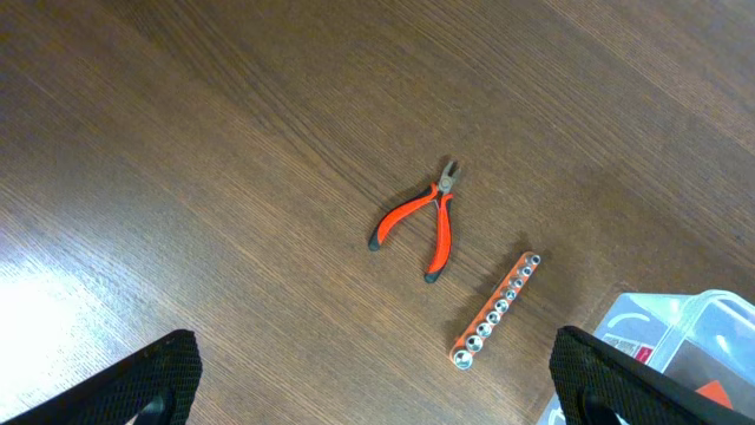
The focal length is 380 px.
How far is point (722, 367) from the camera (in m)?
0.347
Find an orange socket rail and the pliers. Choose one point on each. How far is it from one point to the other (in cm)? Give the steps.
Orange socket rail: pixel (470, 342), depth ≈ 33.2 cm
Pliers: pixel (437, 194), depth ≈ 35.1 cm
Difference in the image plane ≈ 13.2 cm
Depth difference = 35.1 - 33.2 = 1.9 cm
Total distance = sqrt(difference in the image plane^2 + depth difference^2) = sqrt(13.2^2 + 1.9^2) = 13.3 cm
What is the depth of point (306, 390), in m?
0.333
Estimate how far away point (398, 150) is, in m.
0.361
